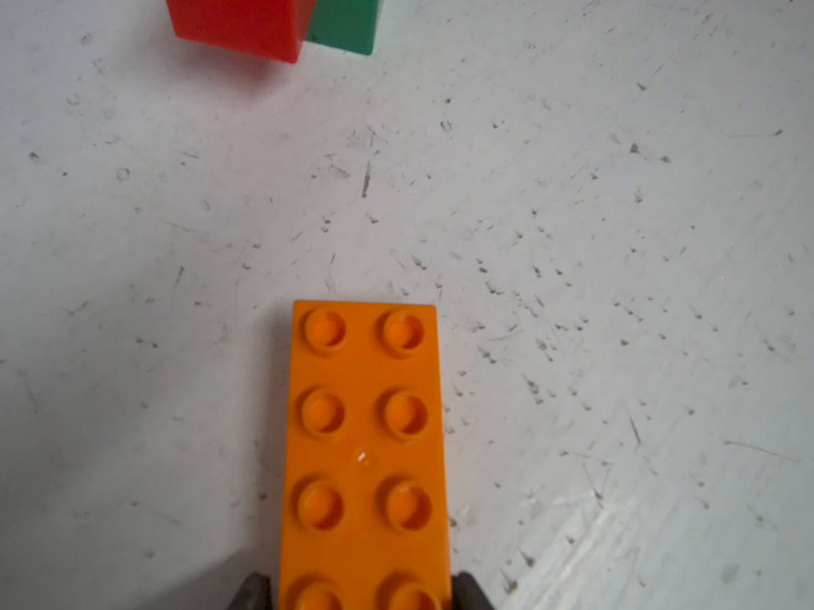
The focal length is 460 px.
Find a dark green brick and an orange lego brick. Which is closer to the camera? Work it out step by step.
Dark green brick: pixel (344, 17), depth ≈ 13.8 cm
Orange lego brick: pixel (363, 572), depth ≈ 8.4 cm
Comparison: 8.4 < 13.8
Closer to the camera: orange lego brick
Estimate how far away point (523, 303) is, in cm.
12.6
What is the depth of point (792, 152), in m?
0.15
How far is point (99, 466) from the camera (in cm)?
10.4
